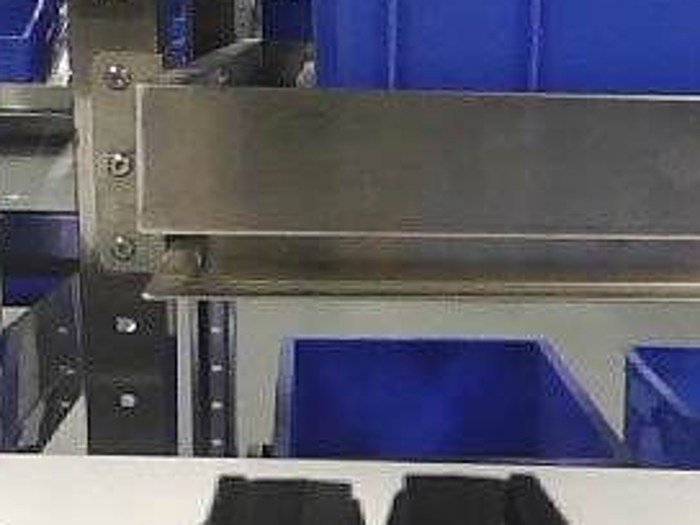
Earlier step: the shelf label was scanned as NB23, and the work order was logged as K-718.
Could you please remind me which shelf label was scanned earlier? The shelf label scanned earlier was NB23.
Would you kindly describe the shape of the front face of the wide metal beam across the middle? The front face of the beam is a long, flat rectangle.
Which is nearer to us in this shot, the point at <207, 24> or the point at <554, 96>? Of the point at <207, 24> and the point at <554, 96>, the shallower in depth is the point at <554, 96>.
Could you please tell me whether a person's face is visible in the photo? No, it isn't.
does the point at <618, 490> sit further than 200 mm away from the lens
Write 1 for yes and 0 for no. 1
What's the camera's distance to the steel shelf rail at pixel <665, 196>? From the look of it, the steel shelf rail at pixel <665, 196> is 592 mm from the camera.
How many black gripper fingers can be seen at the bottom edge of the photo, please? Two.
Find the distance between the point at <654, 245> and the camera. The distance between the camera and the point at <654, 245> comes out to 609 mm.
